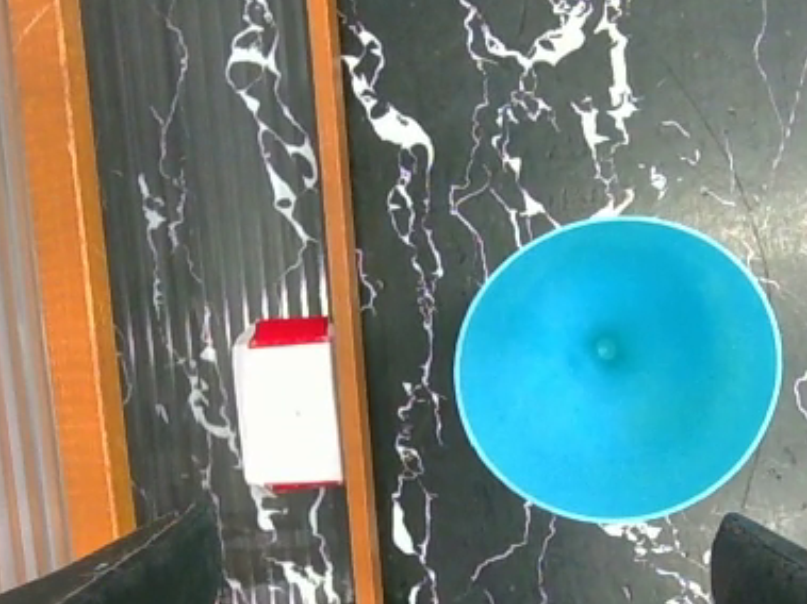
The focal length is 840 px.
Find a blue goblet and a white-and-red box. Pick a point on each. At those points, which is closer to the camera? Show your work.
Blue goblet: pixel (618, 368), depth ≈ 32.5 cm
White-and-red box: pixel (290, 407), depth ≈ 38.5 cm
Comparison: 32.5 < 38.5
Closer to the camera: blue goblet
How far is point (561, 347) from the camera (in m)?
0.314
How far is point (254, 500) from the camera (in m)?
0.416
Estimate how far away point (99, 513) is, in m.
0.255
